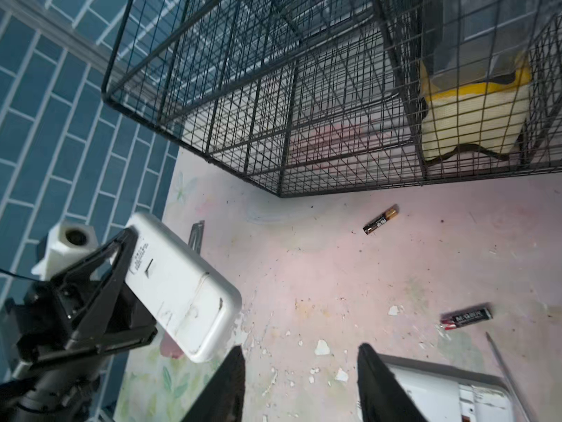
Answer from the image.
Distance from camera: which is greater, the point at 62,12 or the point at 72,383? The point at 62,12 is further.
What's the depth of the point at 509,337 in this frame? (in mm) It's about 192mm away.
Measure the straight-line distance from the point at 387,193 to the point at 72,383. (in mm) It's about 351mm.
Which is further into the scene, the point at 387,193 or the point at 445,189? I think the point at 387,193.
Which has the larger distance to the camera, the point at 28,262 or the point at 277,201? The point at 28,262 is farther.
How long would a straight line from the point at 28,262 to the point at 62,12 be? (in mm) My estimate is 465mm.
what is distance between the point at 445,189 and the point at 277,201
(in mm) Somewhere around 242mm.
